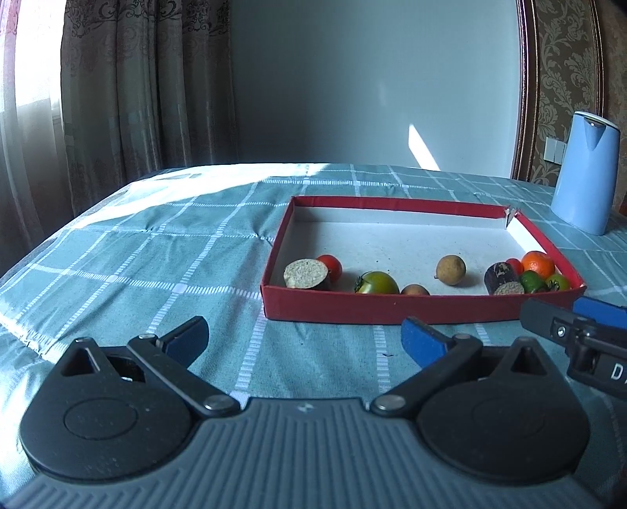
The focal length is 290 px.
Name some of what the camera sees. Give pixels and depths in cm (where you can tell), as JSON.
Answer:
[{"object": "teal checked cloth", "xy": [137, 250], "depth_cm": 31.2}, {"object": "blue kettle", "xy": [586, 172]}, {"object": "brown round fruit", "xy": [451, 269], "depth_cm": 24.1}, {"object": "cut dark fruit", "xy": [307, 274], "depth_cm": 21.9}, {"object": "shallow red tray", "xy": [392, 309], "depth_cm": 20.0}, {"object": "green tomato", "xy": [377, 282], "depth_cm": 21.0}]

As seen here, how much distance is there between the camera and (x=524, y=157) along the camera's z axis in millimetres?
788

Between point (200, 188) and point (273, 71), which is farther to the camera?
point (273, 71)

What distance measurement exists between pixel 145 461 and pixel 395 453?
0.047m

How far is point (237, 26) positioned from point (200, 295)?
51.50 inches

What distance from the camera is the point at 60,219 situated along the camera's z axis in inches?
23.24

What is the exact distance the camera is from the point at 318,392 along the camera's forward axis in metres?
0.163

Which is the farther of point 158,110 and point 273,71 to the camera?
point 273,71

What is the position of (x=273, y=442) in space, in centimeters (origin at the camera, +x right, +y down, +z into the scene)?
(-0.6, 3.8, 4.8)

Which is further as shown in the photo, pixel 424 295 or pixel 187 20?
pixel 187 20

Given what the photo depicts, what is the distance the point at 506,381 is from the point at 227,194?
1.538 feet

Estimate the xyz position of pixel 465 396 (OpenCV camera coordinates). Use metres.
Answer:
(0.039, 0.036, 0.056)

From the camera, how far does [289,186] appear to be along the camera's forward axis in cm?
49.4

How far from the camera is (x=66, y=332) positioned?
186mm

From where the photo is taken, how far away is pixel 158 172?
0.655m

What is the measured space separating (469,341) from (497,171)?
113.6 cm

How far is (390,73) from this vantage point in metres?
0.929

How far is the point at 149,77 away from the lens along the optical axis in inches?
28.91
